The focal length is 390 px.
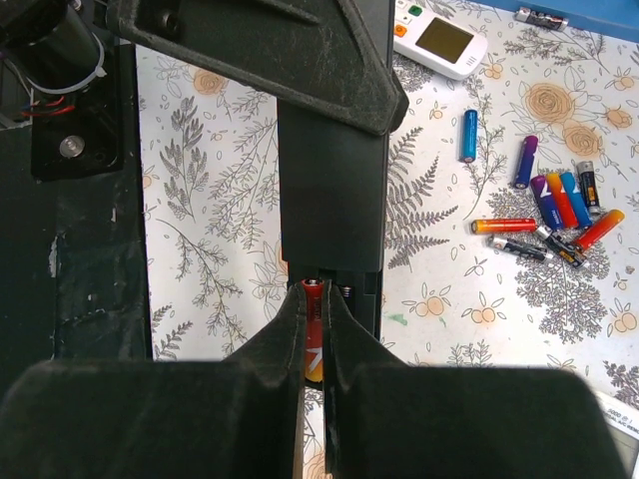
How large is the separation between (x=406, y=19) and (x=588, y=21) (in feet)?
0.53

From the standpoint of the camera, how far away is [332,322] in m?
0.10

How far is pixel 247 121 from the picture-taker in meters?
0.32

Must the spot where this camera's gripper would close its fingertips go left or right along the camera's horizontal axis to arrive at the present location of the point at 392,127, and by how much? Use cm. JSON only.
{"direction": "right", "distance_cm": 2.4}

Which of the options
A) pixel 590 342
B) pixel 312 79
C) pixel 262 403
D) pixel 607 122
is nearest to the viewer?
pixel 262 403

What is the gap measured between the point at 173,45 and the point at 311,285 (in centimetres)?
8.6

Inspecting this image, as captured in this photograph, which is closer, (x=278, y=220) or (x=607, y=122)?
(x=278, y=220)

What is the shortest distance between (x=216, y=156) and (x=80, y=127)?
11.6cm

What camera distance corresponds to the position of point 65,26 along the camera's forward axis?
281 mm

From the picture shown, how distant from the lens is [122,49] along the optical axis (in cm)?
34.8

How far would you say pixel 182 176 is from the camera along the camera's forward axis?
1.001 ft

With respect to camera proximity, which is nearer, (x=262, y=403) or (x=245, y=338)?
(x=262, y=403)

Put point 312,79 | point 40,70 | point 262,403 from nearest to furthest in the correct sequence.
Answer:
point 262,403 → point 312,79 → point 40,70

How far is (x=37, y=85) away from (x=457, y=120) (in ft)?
1.10

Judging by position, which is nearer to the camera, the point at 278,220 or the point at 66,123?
the point at 278,220

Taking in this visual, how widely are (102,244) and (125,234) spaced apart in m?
0.02

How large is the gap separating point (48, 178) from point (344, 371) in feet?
1.08

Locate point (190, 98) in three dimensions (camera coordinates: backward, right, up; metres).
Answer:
(-0.327, -0.109, 0.122)

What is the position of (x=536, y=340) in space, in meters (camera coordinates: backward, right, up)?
(-0.263, 0.146, -0.066)

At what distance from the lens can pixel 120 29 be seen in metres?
0.11

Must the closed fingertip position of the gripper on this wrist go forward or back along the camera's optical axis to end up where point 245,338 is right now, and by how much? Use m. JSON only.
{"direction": "forward", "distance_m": 0.118}

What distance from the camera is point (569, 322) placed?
266mm

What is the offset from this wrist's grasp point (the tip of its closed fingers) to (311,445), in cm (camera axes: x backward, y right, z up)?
(-9.7, -0.4, -10.8)

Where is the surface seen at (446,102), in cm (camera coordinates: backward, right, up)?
(-32.1, 10.4, 11.7)

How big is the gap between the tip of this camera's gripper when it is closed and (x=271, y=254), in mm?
140

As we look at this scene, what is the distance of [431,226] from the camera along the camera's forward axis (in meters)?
0.29

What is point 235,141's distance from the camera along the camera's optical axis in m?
0.31
